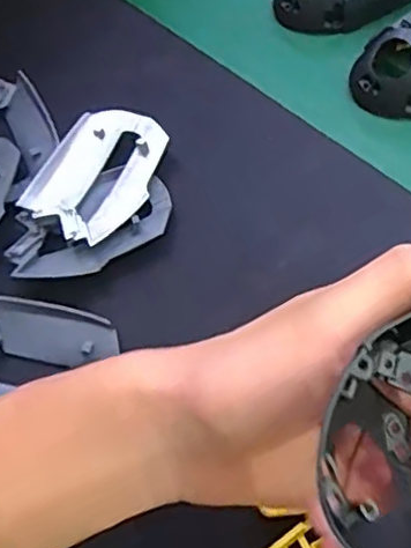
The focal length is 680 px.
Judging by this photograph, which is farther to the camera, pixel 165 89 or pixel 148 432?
pixel 165 89

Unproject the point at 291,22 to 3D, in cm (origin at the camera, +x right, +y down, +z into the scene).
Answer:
(5.5, -16.6, 42.5)

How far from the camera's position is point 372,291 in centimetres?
21.4

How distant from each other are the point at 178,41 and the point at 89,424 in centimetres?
25.4

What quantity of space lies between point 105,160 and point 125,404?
0.177 metres

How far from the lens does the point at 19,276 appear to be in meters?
0.359

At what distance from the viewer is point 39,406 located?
0.886ft

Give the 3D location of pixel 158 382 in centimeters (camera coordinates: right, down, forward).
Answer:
(-1.4, 3.4, 24.7)

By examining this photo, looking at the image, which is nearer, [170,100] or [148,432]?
[148,432]

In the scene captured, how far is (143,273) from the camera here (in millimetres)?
373

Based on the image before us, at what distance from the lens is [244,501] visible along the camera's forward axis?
10.29 inches

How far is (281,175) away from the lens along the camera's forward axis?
37.8cm

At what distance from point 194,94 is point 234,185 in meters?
0.067

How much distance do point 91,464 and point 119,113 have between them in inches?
7.91

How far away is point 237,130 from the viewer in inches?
15.21

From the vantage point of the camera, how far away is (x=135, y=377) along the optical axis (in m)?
0.254

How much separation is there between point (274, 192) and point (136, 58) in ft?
0.432

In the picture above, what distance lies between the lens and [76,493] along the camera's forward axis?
26.6 cm

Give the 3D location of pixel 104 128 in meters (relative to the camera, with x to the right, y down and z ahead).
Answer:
(-0.057, -0.083, 0.390)

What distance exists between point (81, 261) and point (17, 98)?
0.415ft
